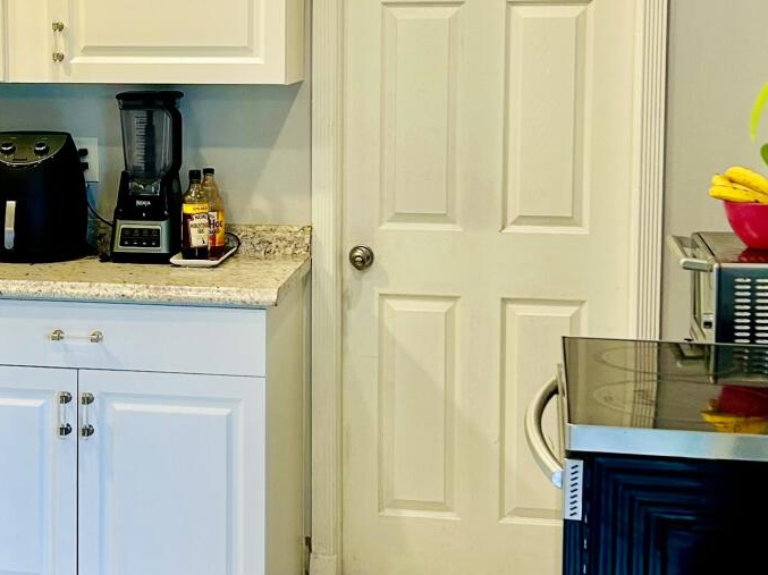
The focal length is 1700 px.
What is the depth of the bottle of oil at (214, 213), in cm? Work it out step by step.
Edge pixels: (211, 167), (219, 258)
Real size ≈ 24.1 cm
Size in pixels = √((219 − 211)² + (258 − 167)²) = 91 px
Distance = focal length × real size ÷ size in pixels = 1700 × 24.1 ÷ 91 = 450.2 cm
